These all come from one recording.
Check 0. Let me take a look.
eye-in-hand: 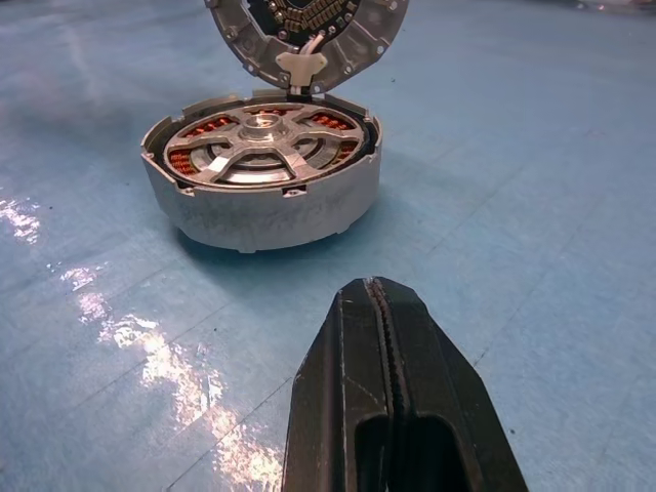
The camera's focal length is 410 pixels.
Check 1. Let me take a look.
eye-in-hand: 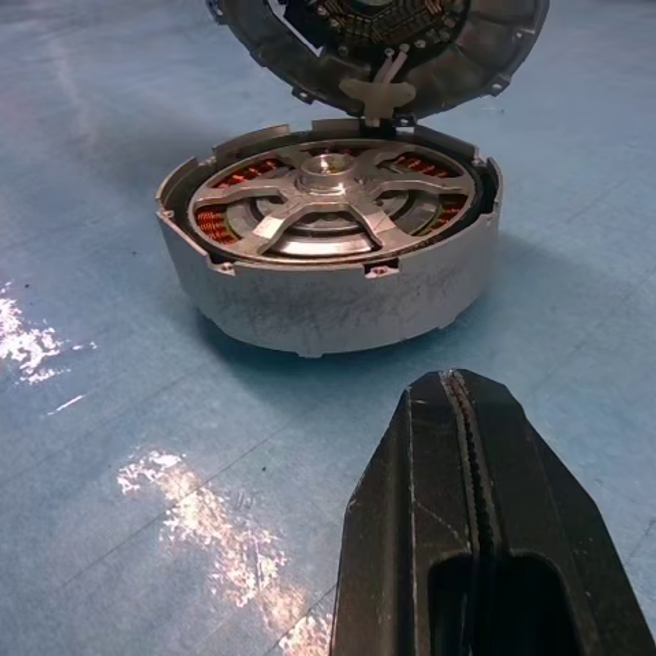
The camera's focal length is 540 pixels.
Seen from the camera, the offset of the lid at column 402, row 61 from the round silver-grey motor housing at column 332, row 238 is 2.0cm right, 6.2cm up and 2.3cm forward.
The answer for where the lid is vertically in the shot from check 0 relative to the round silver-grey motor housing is up.
